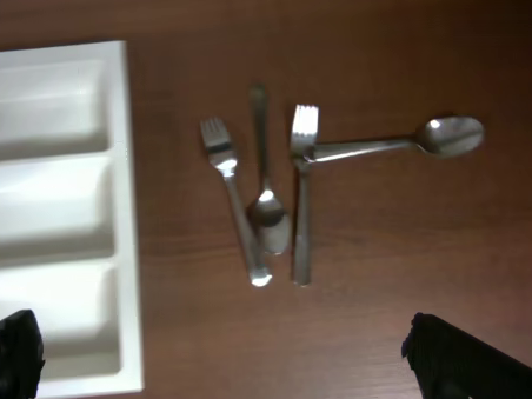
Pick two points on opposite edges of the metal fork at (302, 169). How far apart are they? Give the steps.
Actual span ≈ 19.7 cm
Edges: (297, 284), (305, 105)
Apparent span = √((305 - 297)² + (284 - 105)²) = 179 px
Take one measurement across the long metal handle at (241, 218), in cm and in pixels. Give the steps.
Actual span ≈ 12.0 cm
Edges: (227, 176), (263, 285)
Apparent span = √((263 - 227)² + (285 - 176)²) = 115 px
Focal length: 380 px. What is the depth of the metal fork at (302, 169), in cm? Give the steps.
Distance = focal length · actual span / apparent span = 380 · 19.7 / 179 = 41.8 cm
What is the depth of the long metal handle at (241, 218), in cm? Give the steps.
Distance = focal length · actual span / apparent span = 380 · 12.0 / 115 = 39.7 cm
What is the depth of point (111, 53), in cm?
39.1
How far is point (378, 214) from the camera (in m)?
0.410
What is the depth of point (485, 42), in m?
0.452
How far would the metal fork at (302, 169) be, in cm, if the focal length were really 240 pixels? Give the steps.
Distance = focal length · actual span / apparent span = 240 · 19.7 / 179 = 26.4 cm
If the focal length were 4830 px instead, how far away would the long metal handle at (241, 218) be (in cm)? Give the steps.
Distance = focal length · actual span / apparent span = 4830 · 12.0 / 115 = 504.0 cm
